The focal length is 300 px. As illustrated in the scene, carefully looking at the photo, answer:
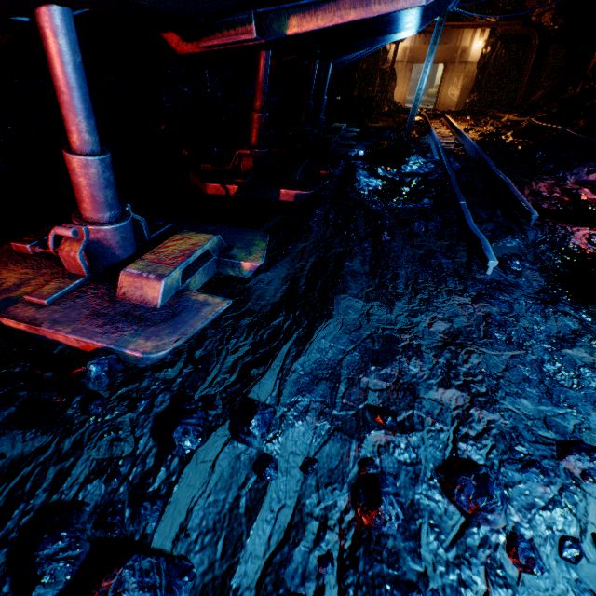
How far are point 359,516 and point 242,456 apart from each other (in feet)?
1.79

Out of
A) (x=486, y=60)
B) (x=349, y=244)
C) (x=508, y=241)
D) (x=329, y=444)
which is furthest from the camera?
(x=486, y=60)

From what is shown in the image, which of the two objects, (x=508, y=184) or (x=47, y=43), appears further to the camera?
(x=508, y=184)

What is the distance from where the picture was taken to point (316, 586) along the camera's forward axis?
1.02 meters

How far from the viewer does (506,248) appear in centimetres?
325

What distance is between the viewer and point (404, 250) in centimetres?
307

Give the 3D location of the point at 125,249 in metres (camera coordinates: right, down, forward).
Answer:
(-1.36, -0.38, 2.34)

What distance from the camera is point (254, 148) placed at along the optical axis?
4414 mm

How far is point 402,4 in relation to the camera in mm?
2648

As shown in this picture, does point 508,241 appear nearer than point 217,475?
No

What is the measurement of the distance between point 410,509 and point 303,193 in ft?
11.7

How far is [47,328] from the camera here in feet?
5.80

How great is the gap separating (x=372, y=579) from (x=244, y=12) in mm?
4244

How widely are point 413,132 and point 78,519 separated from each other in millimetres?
12427

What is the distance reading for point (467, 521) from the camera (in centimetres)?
119

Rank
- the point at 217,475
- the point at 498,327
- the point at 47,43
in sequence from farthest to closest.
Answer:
the point at 498,327, the point at 47,43, the point at 217,475

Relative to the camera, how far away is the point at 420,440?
1.45m

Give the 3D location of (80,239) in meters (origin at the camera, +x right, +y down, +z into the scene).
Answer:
(-1.54, -0.41, 2.11)

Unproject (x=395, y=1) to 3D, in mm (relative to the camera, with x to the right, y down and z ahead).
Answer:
(866, -2640, 2652)

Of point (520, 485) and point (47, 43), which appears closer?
point (520, 485)

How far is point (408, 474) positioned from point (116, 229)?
241 cm

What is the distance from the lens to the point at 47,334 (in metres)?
1.79

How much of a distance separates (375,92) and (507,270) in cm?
1857
